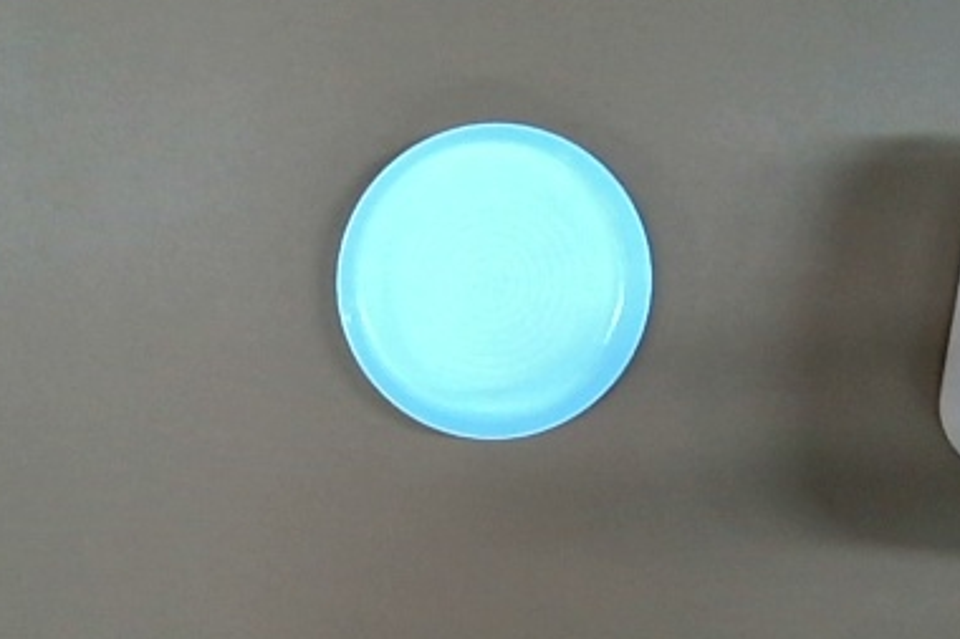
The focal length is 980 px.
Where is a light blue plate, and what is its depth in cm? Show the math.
Pixel: (493, 253)
Opposite edges: (337, 281), (650, 281)
Span in pixels = 650 − 337 = 313 px
True span ≈ 18.7 cm
Distance from the camera = focal length × true span ÷ span in pixels = 980 × 18.7 ÷ 313 = 58.5 cm
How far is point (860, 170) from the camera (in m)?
0.594
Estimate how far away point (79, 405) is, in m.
0.597
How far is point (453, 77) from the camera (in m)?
0.579
